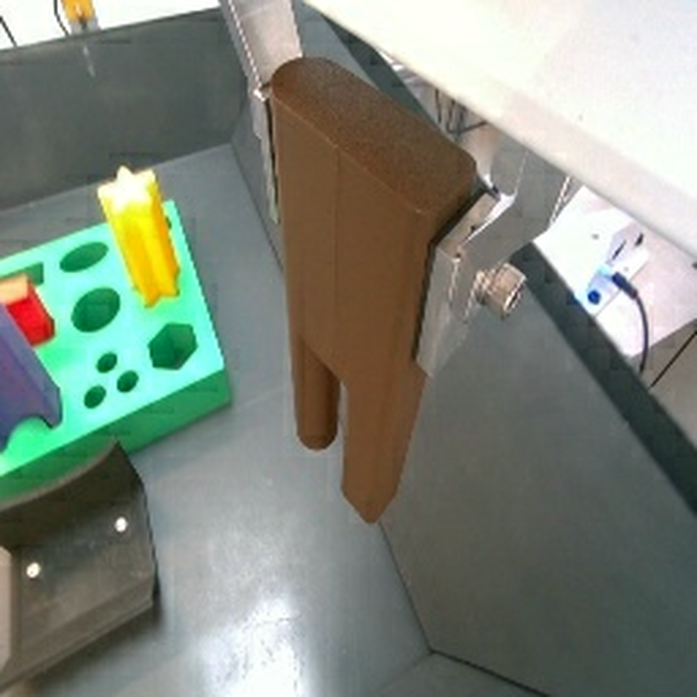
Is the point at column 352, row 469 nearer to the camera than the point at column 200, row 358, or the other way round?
the point at column 352, row 469

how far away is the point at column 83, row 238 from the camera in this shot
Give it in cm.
52.4 cm

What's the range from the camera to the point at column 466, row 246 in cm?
10.2 cm

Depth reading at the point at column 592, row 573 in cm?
28.9 cm

